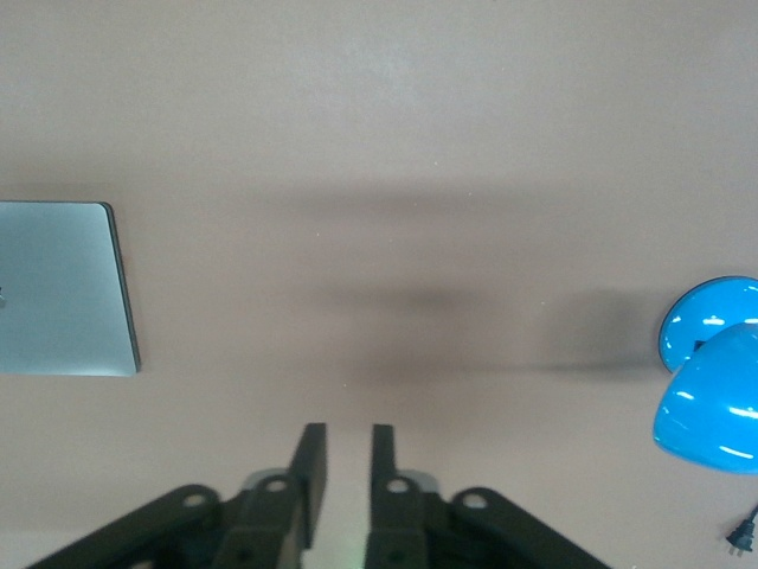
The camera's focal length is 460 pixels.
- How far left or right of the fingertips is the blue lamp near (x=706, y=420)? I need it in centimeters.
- Approximately 23.9 cm to the right.
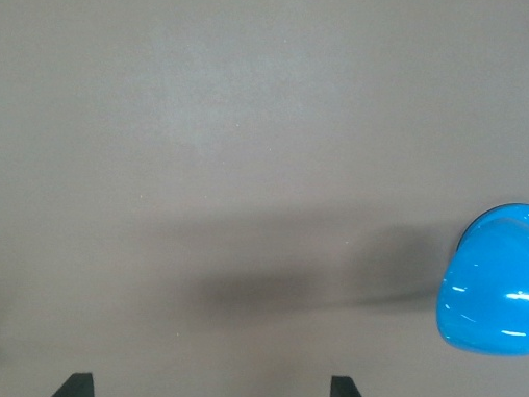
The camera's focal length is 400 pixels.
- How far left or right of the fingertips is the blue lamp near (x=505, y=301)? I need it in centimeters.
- Approximately 20.5 cm to the right.
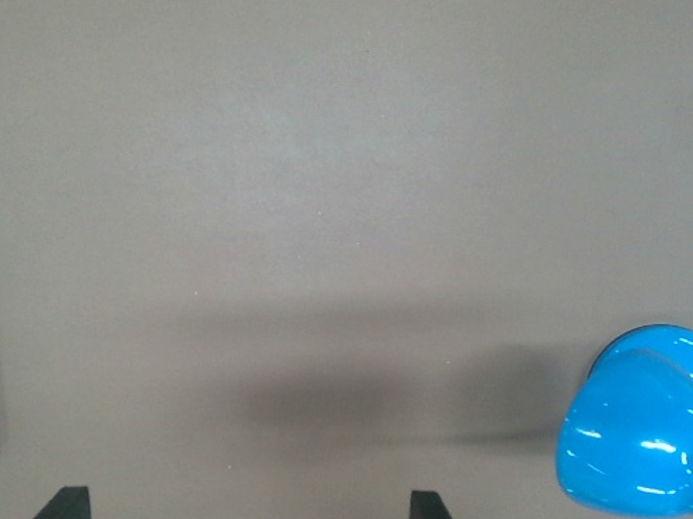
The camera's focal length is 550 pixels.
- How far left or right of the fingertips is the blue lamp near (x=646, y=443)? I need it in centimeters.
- Approximately 22.8 cm to the right.
